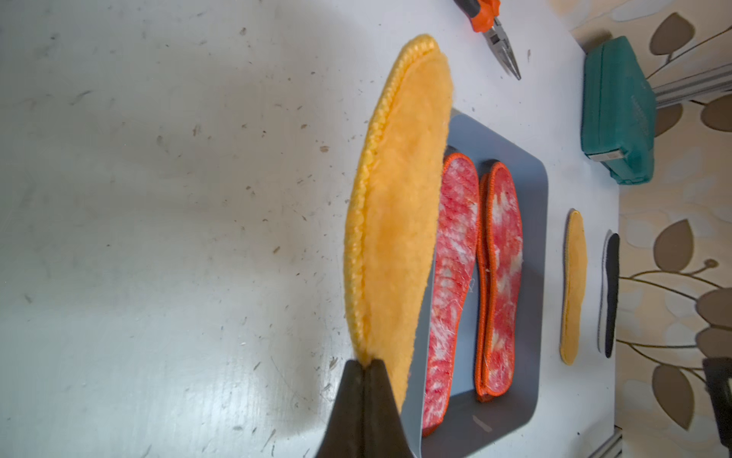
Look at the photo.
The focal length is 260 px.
**Question:** Which is the more distant of point <498, 119> and point <286, 273>?
**Answer:** point <498, 119>

**Question:** Depth of point <636, 322> from the viewer (centimetres)? No need to be exact. Just the number.
**Answer:** 59

**Question:** Which one's nearer, point <495, 191> or point <379, 142>?
**Answer:** point <379, 142>

**Question:** At what distance from the camera does point <630, 198> appear (centimetres)? No need to be exact. Just the number.
**Answer:** 63

**Question:** Find the real distance, not the image one, between point <495, 191> and point <286, 273>. Use centimetres. No need to be exact. Just the number.
**Answer:** 23

**Question:** distance from camera to point <656, 62> (centimetres)? No need to be exact. Just the number.
**Answer:** 52

